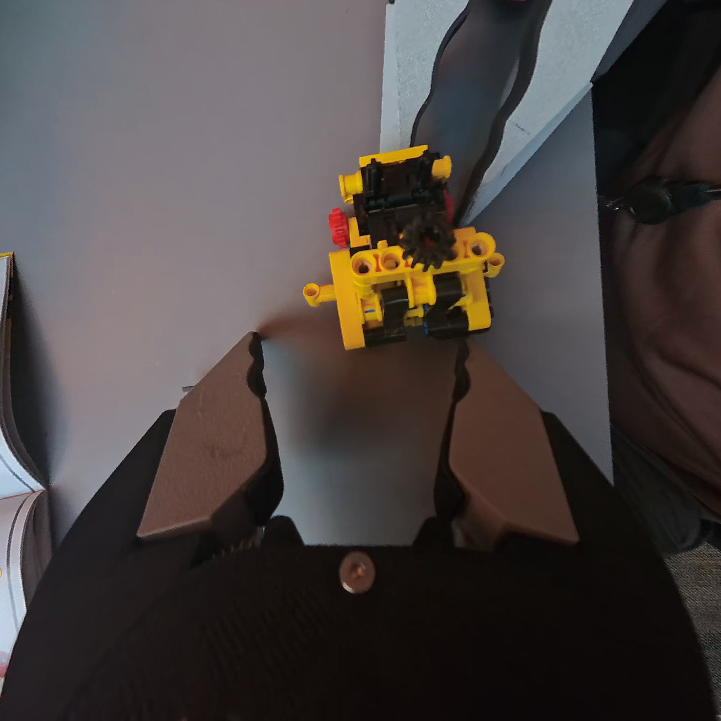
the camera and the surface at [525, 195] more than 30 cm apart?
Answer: No
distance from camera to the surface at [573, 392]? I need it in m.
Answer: The surface at [573, 392] sits about 0.150 m away.
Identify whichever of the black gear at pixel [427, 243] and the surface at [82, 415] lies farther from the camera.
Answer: Probably the surface at [82, 415].
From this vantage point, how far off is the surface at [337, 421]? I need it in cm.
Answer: The depth is 14.9 cm.
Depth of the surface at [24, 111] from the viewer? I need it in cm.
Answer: Its depth is about 15.8 cm.
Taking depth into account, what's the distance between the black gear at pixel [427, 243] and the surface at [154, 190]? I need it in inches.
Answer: About 6.1 in apart.
